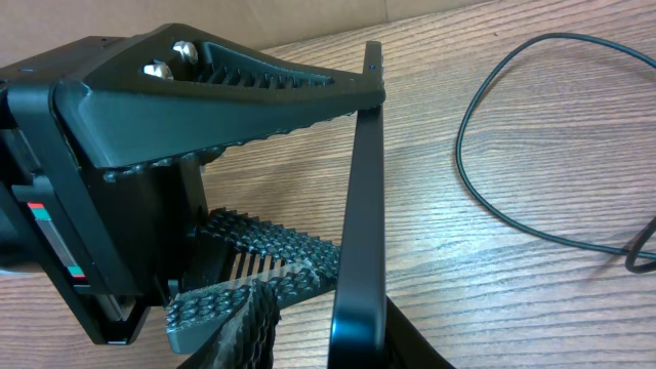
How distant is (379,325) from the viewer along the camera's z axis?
2.57 inches

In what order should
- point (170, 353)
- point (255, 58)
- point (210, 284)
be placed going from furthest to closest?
point (170, 353)
point (210, 284)
point (255, 58)

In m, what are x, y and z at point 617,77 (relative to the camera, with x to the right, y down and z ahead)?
(0.265, -0.096, 0.299)

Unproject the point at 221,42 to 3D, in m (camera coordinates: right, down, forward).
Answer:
(-0.035, -0.048, 0.113)

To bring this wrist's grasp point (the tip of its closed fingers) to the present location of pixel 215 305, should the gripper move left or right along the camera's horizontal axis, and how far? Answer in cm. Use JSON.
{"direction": "left", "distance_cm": 4.0}

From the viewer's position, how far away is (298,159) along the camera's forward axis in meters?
0.36

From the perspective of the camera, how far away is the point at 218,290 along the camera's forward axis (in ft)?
0.42

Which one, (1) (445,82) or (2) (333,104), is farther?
(1) (445,82)

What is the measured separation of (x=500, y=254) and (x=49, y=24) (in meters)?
0.55

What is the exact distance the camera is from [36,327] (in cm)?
38.6

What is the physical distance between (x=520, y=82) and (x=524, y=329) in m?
0.23

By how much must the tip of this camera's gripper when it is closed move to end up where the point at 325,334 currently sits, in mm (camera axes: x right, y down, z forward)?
(1, 101, 203)

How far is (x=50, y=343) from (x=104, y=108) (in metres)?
0.45

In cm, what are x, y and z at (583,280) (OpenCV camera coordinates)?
(20.3, 7.6, 25.8)

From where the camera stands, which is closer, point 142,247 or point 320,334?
point 142,247

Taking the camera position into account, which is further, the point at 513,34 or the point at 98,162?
the point at 513,34

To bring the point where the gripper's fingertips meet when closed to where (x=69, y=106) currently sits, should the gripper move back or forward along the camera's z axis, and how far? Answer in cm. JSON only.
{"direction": "back", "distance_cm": 2.4}

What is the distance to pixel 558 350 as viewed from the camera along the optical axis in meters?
0.25

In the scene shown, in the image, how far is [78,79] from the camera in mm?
70

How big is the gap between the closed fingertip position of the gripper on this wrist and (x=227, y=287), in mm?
51

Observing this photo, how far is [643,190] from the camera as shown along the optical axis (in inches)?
10.48

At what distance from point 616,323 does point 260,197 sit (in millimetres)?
320

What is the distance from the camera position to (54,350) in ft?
1.21

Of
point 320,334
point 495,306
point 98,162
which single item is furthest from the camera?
point 320,334

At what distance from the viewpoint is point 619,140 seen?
0.28 meters

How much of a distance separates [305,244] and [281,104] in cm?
8.2

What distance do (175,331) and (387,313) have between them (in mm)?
82
